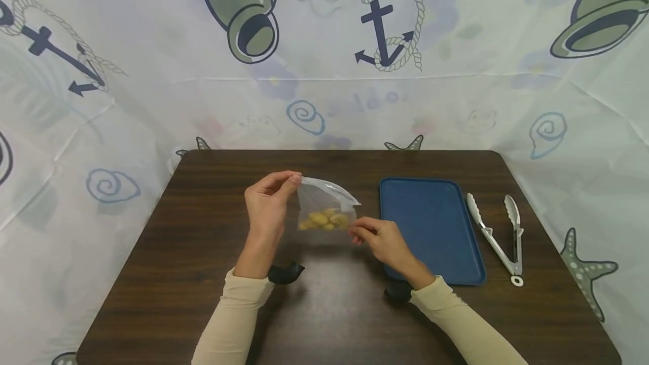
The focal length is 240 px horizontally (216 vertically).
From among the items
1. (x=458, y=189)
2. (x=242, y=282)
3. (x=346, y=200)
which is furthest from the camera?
(x=458, y=189)

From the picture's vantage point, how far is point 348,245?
0.590 m

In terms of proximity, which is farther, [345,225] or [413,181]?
[413,181]

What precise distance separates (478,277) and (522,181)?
1.161ft

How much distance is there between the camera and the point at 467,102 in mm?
643

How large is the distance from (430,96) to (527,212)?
1.379 ft

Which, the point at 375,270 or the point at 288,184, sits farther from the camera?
the point at 375,270

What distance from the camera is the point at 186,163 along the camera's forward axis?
772 millimetres

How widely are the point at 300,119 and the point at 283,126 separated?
0.203ft

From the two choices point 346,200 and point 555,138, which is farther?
point 555,138

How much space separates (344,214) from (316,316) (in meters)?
0.241

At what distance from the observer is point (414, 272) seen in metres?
0.420

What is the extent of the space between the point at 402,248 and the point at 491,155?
0.558m

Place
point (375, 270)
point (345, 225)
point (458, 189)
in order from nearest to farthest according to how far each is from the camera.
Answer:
point (345, 225) → point (375, 270) → point (458, 189)

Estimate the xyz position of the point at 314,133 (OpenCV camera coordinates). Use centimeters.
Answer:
(-5.2, -16.7, 73.2)

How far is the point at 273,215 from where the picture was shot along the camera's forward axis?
1.188 ft

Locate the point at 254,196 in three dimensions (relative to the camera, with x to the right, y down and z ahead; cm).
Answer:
(-12.0, 2.2, 37.8)

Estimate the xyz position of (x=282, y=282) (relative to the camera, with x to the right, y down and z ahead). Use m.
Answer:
(-0.082, 0.182, 0.405)

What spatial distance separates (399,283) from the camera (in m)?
0.514

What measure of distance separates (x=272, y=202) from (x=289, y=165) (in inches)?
18.65

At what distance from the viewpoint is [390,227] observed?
45.3 centimetres

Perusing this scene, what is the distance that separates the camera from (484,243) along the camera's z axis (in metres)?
0.578

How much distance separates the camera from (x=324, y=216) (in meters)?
0.463
